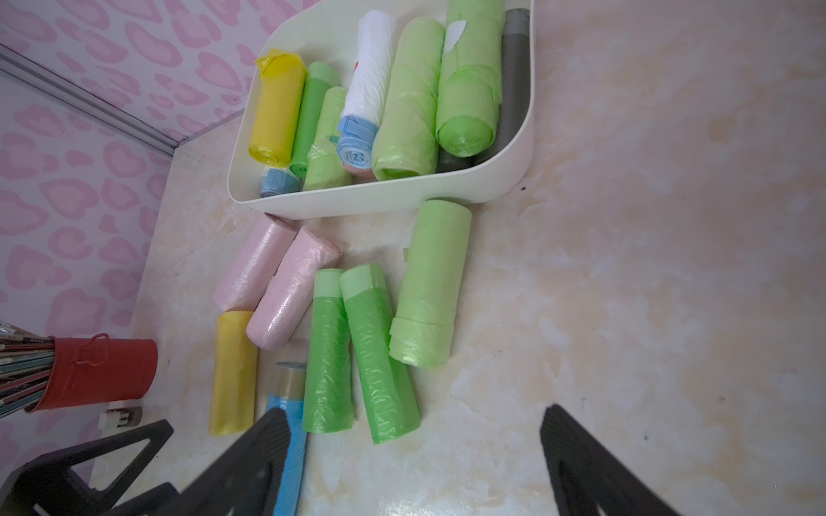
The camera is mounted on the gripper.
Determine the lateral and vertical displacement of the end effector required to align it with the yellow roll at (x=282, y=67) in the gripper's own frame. 16.5 cm to the left / 12.8 cm up
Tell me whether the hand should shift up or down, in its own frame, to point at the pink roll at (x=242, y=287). down
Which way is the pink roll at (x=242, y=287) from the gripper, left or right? left
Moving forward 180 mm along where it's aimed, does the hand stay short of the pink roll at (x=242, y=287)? yep
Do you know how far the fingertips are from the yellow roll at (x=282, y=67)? 42.0 cm
